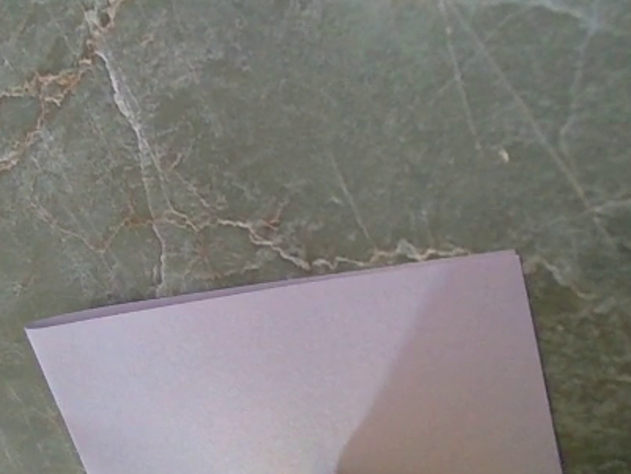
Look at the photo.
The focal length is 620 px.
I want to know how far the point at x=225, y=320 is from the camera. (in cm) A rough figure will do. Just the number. 9
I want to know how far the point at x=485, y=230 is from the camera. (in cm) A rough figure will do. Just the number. 6
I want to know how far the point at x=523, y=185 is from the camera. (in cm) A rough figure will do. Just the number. 6
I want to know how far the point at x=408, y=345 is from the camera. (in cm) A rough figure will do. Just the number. 7
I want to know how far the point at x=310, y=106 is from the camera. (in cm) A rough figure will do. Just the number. 7
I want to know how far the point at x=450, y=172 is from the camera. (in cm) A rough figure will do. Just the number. 7
